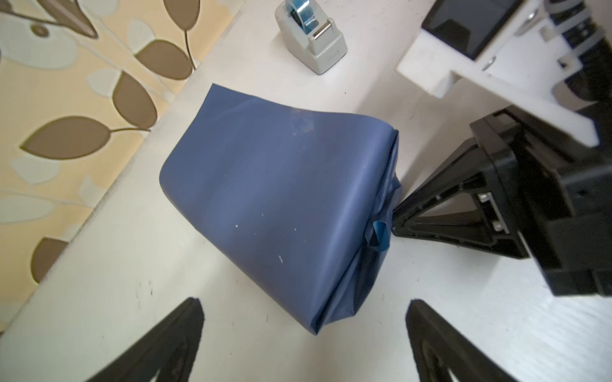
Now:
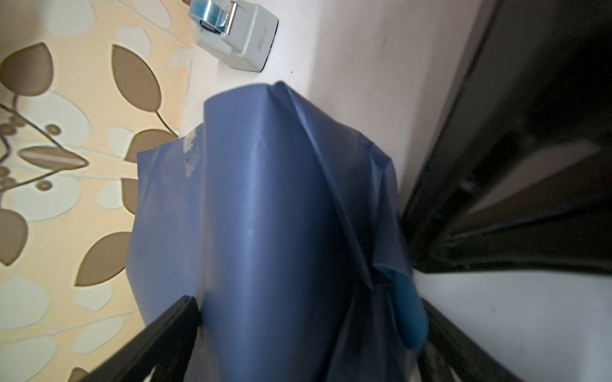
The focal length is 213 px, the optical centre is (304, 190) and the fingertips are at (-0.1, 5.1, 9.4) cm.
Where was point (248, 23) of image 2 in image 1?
[330, 41]
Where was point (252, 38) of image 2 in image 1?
[327, 51]
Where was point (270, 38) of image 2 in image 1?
[337, 59]
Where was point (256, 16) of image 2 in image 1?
[337, 40]
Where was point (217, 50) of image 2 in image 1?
[294, 38]
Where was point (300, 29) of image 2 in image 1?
[362, 70]
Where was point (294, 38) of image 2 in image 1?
[354, 71]
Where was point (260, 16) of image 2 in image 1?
[339, 42]
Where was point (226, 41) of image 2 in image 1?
[310, 42]
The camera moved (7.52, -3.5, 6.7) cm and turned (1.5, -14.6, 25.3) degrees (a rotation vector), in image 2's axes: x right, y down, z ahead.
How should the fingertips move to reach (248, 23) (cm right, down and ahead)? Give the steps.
In image 1: (330, 41)
Lens distortion: small, but non-square pixels can throw off triangulation
Depth ≈ 20.2 cm
Right of the camera ≈ -5.3 cm
Down from the camera ≈ -14.9 cm
Offset = (right, down, depth) - fingertips = (-5.3, -14.9, 20.2) - (-0.1, 5.1, 9.4) = (-5.2, -20.0, 10.8) cm
Between the fingers? no
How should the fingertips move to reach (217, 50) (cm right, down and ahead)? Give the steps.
In image 1: (294, 38)
Lens distortion: small, but non-square pixels can throw off triangulation
Depth ≈ 23.4 cm
Right of the camera ≈ -9.7 cm
Down from the camera ≈ -14.5 cm
Offset = (right, down, depth) - fingertips = (-9.7, -14.5, 23.4) - (-0.1, 5.1, 9.4) = (-9.6, -19.6, 14.0) cm
Between the fingers? no
